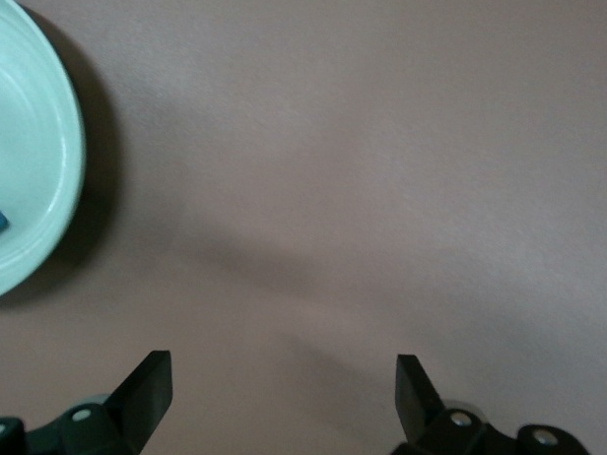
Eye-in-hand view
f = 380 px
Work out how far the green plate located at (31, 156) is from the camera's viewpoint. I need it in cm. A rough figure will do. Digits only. 23
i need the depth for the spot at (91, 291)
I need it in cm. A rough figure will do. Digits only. 25
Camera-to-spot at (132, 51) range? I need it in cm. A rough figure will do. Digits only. 23
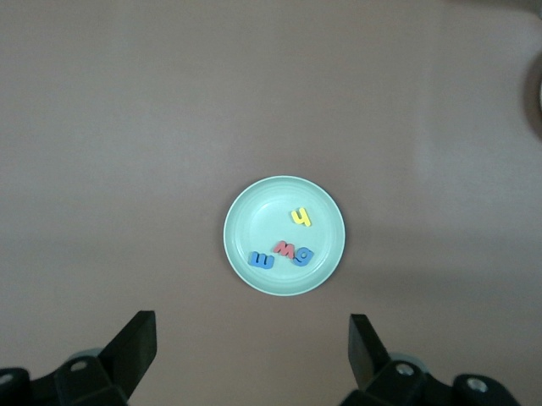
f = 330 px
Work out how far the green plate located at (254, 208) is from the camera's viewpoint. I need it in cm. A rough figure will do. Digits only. 56
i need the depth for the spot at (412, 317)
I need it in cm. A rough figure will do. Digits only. 57
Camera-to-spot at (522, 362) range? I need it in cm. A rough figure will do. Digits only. 57
